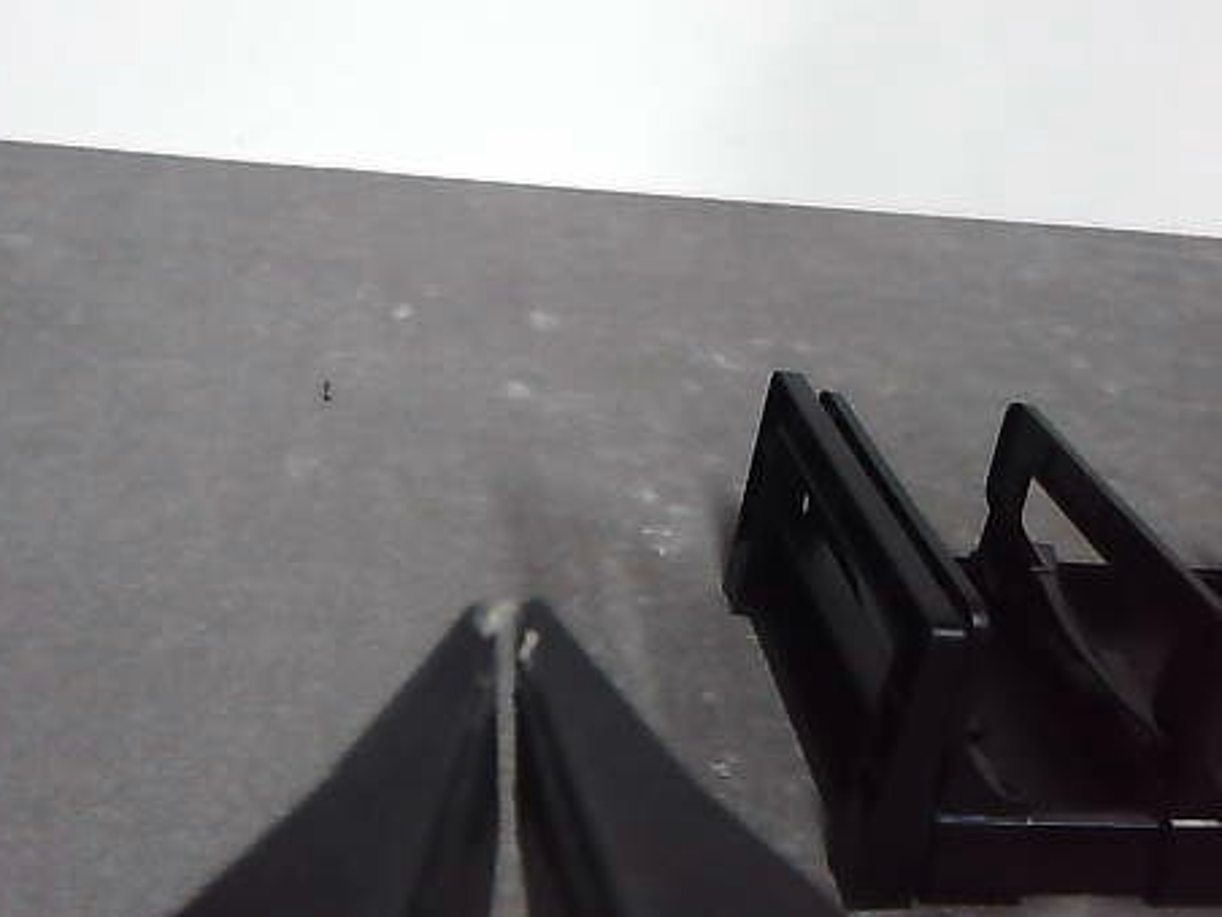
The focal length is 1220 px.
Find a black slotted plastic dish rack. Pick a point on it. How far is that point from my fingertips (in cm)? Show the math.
Where the fingertips would meet: pixel (517, 643), depth ≈ 12.3 cm
Black slotted plastic dish rack: pixel (1023, 723), depth ≈ 34.1 cm
Forward = object depth − fingertip depth = 34.1 − 12.3 = 21.8 cm
Right of the fingertips ≈ 14.2 cm
Down from the fingertips ≈ 7.4 cm
Distance = √(forward² + right² + down²) = √(21.8² + 14.2² + 7.4²) = 27.0 cm
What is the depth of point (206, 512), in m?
0.397
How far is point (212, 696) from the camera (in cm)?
32.2
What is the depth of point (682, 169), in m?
0.731
